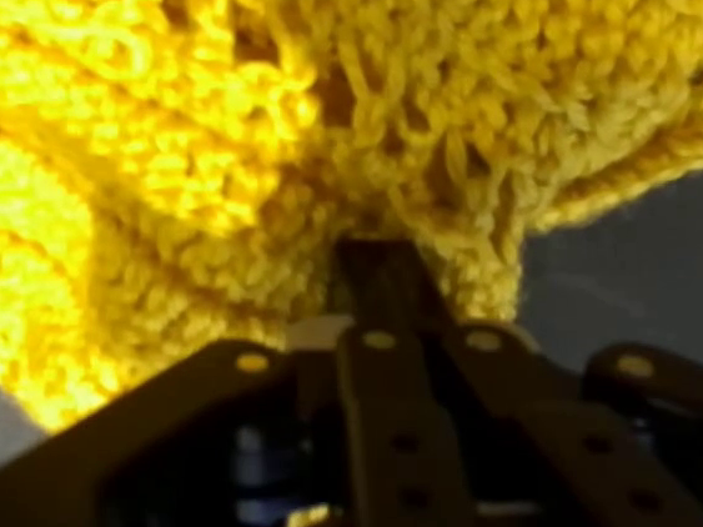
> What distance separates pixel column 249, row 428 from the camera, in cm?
about 11.3 cm
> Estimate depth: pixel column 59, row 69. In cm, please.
about 15.9 cm
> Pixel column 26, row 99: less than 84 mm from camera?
no
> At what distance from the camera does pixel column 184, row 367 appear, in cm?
about 11.7 cm
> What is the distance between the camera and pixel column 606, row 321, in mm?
about 198 mm
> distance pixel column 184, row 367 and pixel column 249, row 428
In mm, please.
about 12 mm
